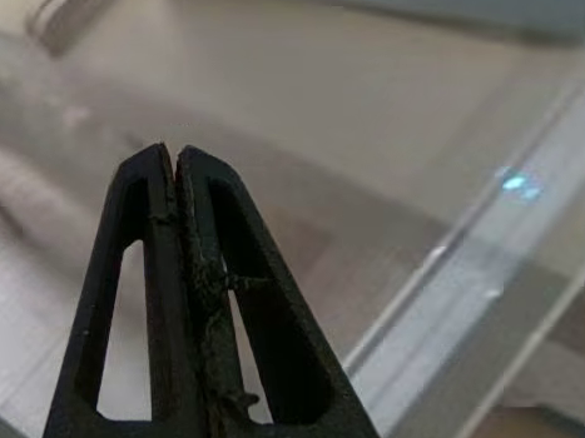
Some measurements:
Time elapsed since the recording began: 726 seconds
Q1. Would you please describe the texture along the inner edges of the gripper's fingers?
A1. Rough, worn and ragged

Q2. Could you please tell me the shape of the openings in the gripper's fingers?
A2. Long, narrow and roughly triangular

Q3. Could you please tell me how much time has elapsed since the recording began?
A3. 726 seconds have elapsed since the recording began.

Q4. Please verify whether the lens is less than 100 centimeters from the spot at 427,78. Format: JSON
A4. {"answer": true}

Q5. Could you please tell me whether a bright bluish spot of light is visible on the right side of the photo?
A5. Yes, it is.

